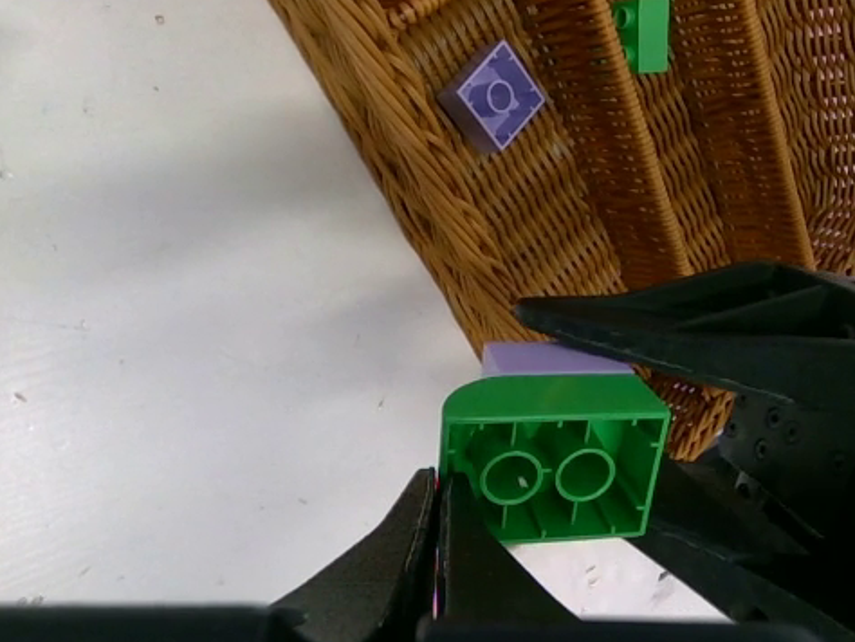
Operator: Turn this picture through a half turn: is the green brick at [556, 455] then on the left or right of it?
Robot: left
Operator: Scanning the photo from top to bottom, which of the purple brick at [496, 96] or the green brick at [556, 455] would you reach first?
Robot: the purple brick
Operator: If the purple brick at [496, 96] were perfectly sharp in this shot, would any blur on the green brick at [556, 455] come from it being behind the focus or in front of the focus?
Robot: in front of the focus
